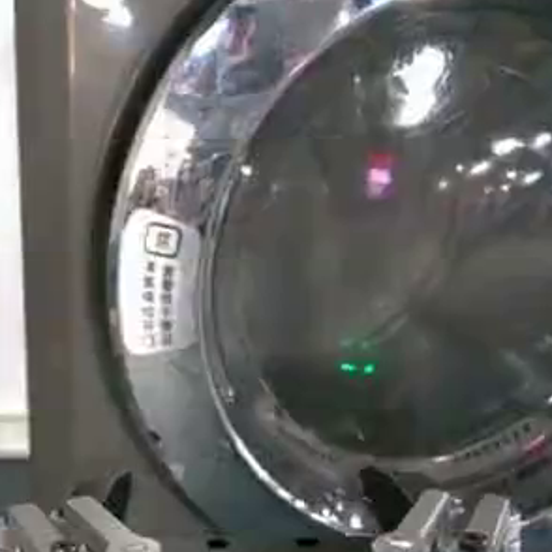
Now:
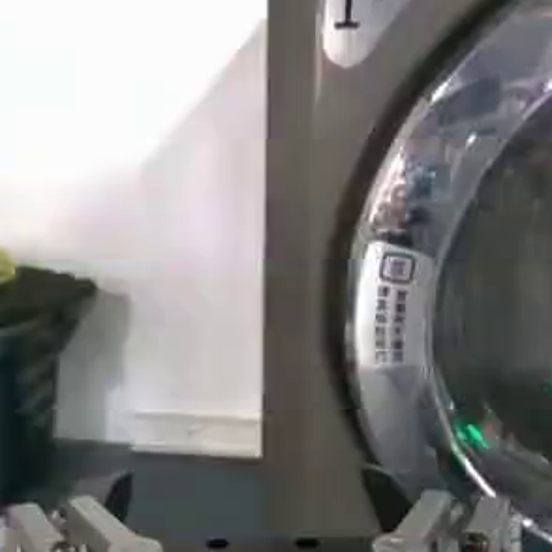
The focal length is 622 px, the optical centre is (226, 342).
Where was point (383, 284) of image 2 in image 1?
[149, 259]
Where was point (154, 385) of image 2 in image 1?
out of view
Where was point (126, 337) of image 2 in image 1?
out of view
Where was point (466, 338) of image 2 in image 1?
[244, 319]
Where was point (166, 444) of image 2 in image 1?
out of view
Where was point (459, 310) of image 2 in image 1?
[235, 289]
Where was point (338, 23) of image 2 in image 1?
out of view
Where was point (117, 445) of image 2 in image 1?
out of view
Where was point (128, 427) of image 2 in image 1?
out of view
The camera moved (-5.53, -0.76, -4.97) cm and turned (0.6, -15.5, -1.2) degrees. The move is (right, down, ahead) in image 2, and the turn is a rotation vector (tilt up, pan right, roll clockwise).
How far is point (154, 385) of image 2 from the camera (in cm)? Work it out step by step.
Same point in image 1: out of view, so can't triangulate
Estimated depth ≈ 136.6 cm
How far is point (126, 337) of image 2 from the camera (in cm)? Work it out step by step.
Same point in image 1: out of view, so can't triangulate
Estimated depth ≈ 134.1 cm
